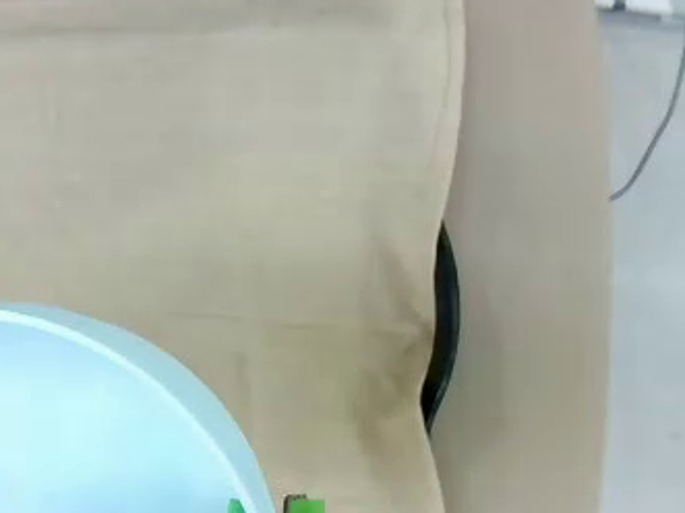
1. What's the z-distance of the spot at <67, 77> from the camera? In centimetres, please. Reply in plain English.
Somewhere near 39.2 centimeters.
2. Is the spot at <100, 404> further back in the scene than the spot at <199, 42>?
no
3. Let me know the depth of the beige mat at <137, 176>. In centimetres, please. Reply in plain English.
I'd estimate 39.2 centimeters.
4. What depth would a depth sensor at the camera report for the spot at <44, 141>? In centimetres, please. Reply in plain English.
The camera is 39.2 centimeters from the spot at <44, 141>.
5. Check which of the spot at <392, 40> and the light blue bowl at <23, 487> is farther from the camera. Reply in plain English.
The spot at <392, 40> is further.
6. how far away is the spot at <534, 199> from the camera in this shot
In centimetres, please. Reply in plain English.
Depth: 39.8 centimeters.
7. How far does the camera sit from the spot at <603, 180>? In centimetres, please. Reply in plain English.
Depth: 39.8 centimeters.
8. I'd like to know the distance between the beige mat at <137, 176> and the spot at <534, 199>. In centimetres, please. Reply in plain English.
About 21.4 centimeters, straight-line.
